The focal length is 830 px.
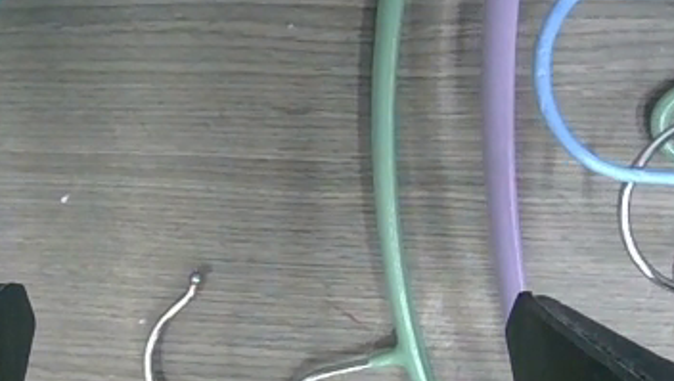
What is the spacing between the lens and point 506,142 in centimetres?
24.5

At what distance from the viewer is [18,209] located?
0.26m

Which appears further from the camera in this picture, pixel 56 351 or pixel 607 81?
pixel 56 351

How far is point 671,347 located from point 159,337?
0.512 ft

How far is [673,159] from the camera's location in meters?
0.24

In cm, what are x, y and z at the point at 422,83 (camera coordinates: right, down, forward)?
(2.4, -3.1, 24.4)

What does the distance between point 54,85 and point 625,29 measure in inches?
6.60

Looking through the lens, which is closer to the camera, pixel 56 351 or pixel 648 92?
pixel 648 92

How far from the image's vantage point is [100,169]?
252 millimetres

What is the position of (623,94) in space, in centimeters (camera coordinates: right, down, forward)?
(8.1, -2.7, 24.1)

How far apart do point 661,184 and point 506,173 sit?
0.144 ft

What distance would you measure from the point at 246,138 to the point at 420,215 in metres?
0.06

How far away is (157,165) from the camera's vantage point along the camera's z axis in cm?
25.1

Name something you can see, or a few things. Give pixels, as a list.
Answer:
- green hanger (387,131)

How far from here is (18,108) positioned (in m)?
0.25

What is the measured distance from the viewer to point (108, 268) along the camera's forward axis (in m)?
0.26

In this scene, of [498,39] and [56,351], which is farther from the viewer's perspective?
[56,351]

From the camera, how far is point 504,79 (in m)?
0.24
